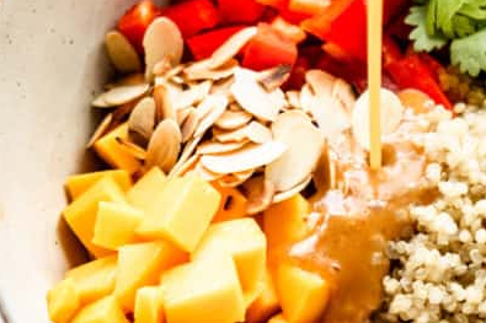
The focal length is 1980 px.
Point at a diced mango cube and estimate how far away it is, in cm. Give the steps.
Location: (202, 295)
Edge pixels: (166, 318), (236, 275)
Apparent span = sqrt((236 - 166)**2 + (318 - 275)**2) = 82 px
Actual span ~ 1.9 cm
Depth = focal length * actual span / apparent span = 1980 * 1.9 / 82 = 45.9 cm
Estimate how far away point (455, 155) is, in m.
0.497
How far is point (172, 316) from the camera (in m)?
0.464
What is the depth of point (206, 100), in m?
0.502
